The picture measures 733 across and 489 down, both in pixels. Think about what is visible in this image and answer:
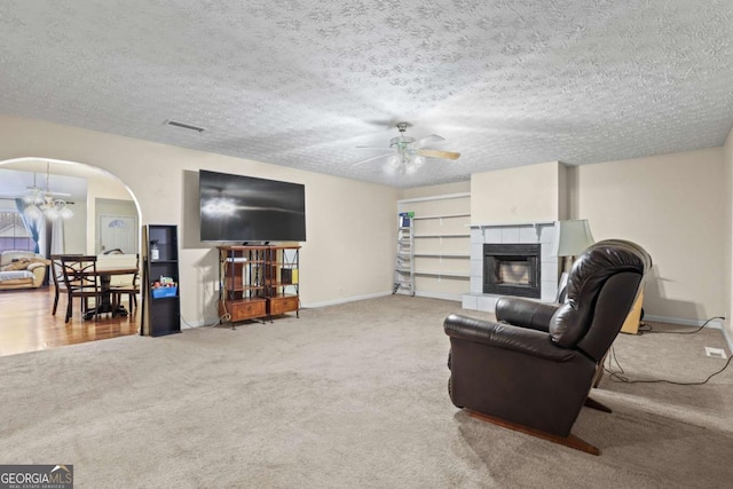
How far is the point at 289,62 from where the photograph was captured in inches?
104

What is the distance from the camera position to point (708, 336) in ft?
14.5

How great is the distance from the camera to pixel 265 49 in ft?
8.05

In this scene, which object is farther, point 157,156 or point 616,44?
point 157,156

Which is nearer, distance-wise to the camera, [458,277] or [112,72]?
[112,72]

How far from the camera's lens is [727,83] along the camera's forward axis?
291 centimetres

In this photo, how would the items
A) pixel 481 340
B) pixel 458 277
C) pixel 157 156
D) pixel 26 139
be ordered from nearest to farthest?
pixel 481 340, pixel 26 139, pixel 157 156, pixel 458 277

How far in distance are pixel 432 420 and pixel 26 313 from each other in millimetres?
7002

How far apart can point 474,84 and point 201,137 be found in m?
3.32

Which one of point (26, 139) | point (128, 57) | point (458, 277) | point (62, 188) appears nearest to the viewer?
point (128, 57)

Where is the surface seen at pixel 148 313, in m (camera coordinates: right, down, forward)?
(-2.71, 0.85, 4.44)

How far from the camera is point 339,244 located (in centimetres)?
701

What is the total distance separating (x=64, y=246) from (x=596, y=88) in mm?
13104

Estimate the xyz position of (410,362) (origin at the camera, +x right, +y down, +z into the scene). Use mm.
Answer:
(419, 1122, 3400)

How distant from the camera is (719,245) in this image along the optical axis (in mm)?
4941

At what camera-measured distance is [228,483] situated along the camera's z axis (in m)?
1.67

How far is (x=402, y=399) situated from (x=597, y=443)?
1186mm

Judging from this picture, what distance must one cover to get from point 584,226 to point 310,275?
430 centimetres

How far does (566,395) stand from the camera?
1940 millimetres

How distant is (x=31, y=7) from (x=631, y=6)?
3.34 meters

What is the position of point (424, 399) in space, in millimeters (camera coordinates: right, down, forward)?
(418, 1117, 2582)

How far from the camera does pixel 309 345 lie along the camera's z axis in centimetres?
399
